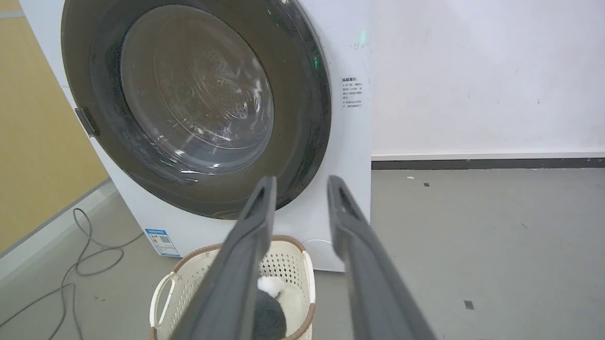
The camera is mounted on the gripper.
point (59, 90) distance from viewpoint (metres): 0.928
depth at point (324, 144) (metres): 0.399
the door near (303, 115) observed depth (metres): 0.390
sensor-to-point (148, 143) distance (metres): 0.522
